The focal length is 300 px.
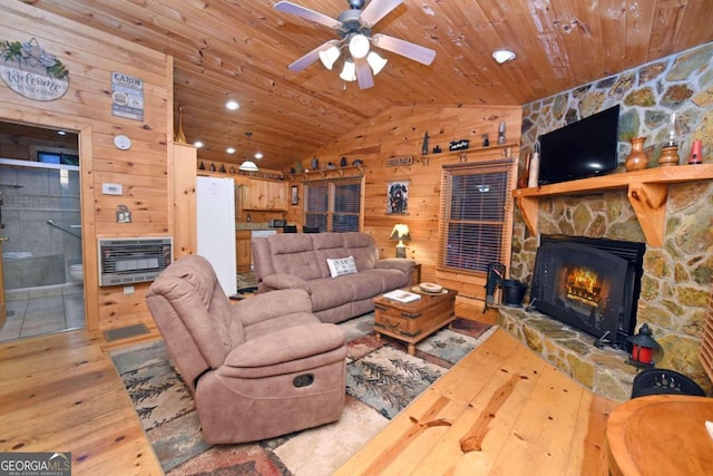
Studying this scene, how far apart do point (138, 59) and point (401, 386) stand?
155 inches

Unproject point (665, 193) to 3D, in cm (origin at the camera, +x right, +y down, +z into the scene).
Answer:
(221, -32, 215)

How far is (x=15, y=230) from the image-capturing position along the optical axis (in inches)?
166

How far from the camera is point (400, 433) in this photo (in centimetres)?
171

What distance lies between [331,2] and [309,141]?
362cm

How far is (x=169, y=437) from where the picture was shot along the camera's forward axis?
1.64 m

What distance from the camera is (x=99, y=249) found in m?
2.94

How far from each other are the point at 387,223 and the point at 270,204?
3.08 metres

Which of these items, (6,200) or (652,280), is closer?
(652,280)

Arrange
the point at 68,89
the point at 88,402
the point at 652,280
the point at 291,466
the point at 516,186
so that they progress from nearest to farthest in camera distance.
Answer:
the point at 291,466 < the point at 88,402 < the point at 652,280 < the point at 68,89 < the point at 516,186

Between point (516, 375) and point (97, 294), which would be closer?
point (516, 375)

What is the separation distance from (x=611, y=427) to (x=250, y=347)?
1415mm

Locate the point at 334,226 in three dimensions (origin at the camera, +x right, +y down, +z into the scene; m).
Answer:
(-0.46, -0.24, 6.36)

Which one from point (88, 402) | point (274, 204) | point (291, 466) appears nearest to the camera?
point (291, 466)

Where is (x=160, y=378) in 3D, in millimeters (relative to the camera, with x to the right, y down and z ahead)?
(-1432, 1028, 2207)

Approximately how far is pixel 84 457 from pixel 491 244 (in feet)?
14.3

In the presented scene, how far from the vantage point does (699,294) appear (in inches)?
78.9

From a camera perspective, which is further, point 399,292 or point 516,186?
point 516,186

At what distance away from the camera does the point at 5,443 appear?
1.56 meters

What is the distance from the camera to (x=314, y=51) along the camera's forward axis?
2439 millimetres

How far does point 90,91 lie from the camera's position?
284 cm

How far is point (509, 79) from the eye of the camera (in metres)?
3.24

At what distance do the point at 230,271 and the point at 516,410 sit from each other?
3.74 metres
